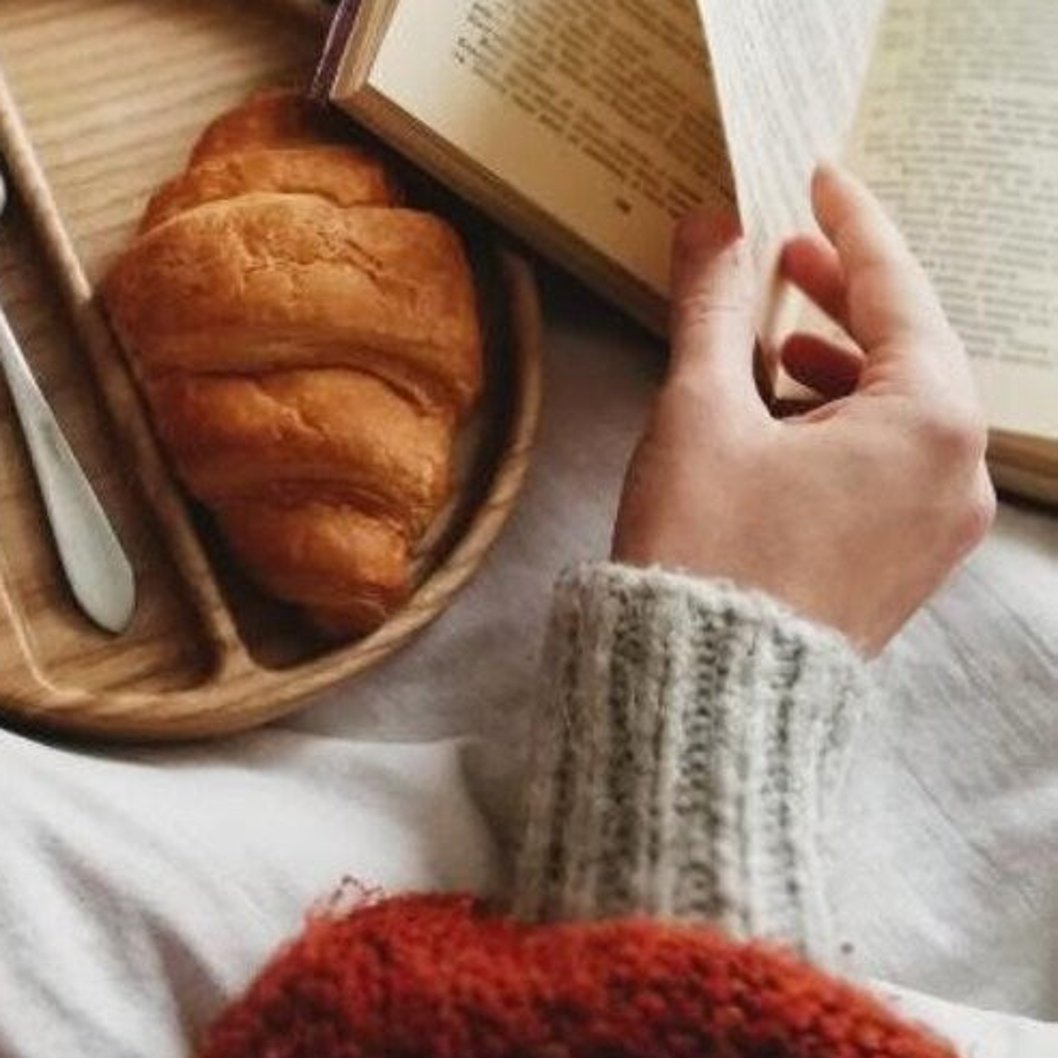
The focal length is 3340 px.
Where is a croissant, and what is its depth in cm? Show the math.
Position in the image: (299, 353)
Edges: (250, 102), (360, 631)
Size in the image = √((360 - 250)² + (631 - 102)²) = 540 px
True size ≈ 12.8 cm
Distance from the camera = focal length · true size / size in the image = 3340 · 12.8 / 540 = 79.2 cm
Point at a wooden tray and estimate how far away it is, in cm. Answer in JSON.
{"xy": [80, 194], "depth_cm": 84.1}
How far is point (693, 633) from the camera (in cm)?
75.4
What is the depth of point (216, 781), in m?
0.777
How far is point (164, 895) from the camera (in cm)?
74.3
